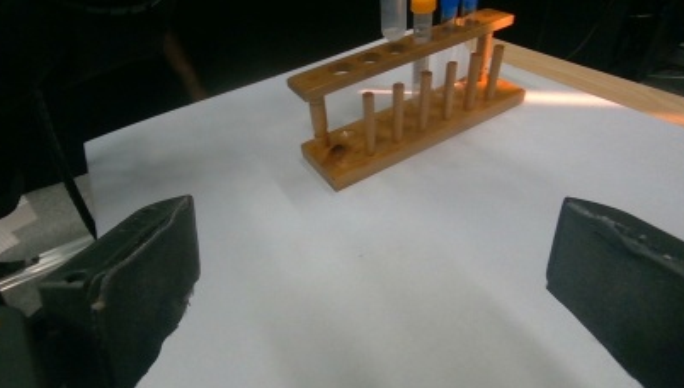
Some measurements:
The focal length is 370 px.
Operator: Looking at this photo, what's the depth of the orange-capped tube at pixel (422, 5), in cm? Use a full sentence.
Robot: From where the picture was taken, the orange-capped tube at pixel (422, 5) is about 31.5 cm away.
Operator: Along the viewing direction, how far away is the spot at (581, 261), in cm? Use a full sentence.
Robot: From the viewpoint of this photo, the spot at (581, 261) is 8.0 cm away.
Operator: From the camera, how far is the spot at (303, 247), in cm? Use a full sentence.
Robot: Along the camera's viewing axis, the spot at (303, 247) is 28.3 cm out.
